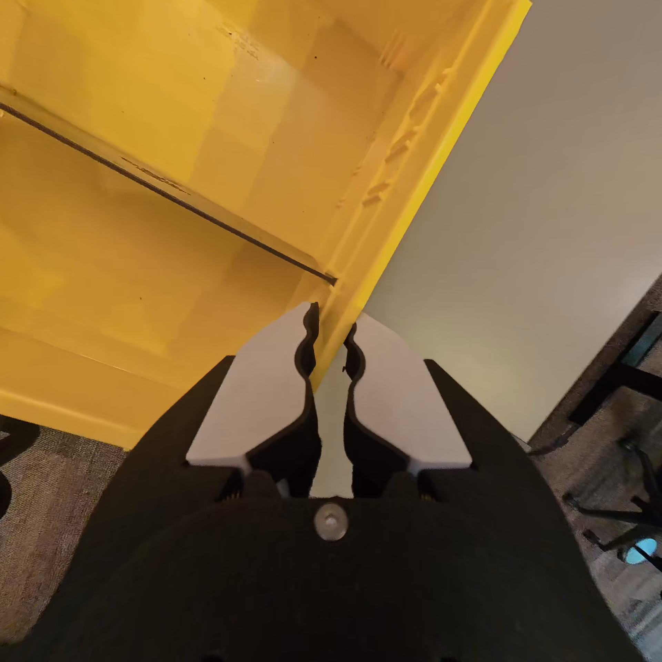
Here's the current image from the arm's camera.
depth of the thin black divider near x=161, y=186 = 13.6 centimeters
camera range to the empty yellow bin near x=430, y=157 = 10.6 centimeters
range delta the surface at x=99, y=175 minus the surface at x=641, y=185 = -5.9 centimeters
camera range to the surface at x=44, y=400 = 15.9 centimeters
